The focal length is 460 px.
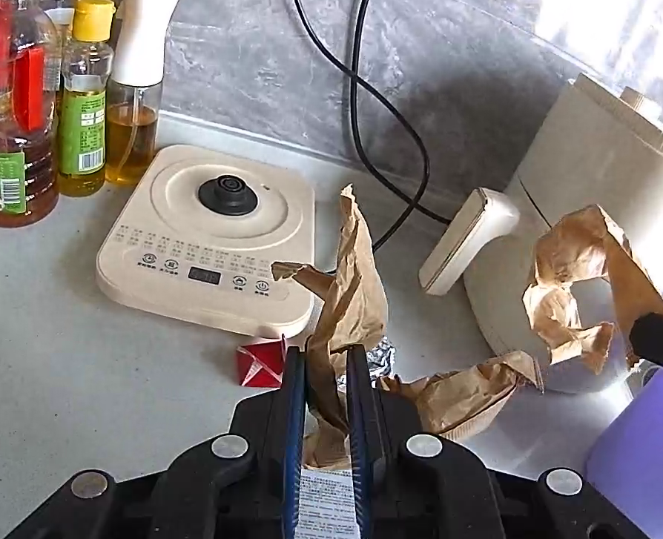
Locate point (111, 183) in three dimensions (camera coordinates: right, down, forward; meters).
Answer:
(-0.221, -0.085, 0.416)

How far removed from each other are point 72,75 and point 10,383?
251 millimetres

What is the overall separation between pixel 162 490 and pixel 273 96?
1.444ft

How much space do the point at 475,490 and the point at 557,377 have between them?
14.17 inches

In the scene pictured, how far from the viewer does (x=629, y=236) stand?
0.287 metres

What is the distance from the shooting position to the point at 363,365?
0.112 meters

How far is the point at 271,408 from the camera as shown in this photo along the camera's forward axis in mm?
93

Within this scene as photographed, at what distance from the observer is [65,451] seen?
22.2cm

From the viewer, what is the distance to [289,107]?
1.497ft

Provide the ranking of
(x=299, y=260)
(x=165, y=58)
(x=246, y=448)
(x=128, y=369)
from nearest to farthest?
(x=246, y=448)
(x=128, y=369)
(x=299, y=260)
(x=165, y=58)

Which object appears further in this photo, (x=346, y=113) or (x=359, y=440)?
(x=346, y=113)

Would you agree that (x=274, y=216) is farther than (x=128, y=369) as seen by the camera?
Yes

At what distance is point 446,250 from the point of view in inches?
15.48

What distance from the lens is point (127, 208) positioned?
1.167 feet

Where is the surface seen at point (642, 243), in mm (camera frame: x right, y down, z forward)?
(233, -16, 284)

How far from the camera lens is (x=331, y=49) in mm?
415

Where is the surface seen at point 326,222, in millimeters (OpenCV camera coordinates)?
(-5, -50, 481)

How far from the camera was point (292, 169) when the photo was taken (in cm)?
48.6

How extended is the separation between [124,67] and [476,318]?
0.404 metres

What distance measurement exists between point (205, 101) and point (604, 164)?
1.270 ft

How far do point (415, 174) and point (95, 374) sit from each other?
0.393 metres

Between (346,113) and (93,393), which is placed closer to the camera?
(93,393)

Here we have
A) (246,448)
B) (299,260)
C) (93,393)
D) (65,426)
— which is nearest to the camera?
(246,448)
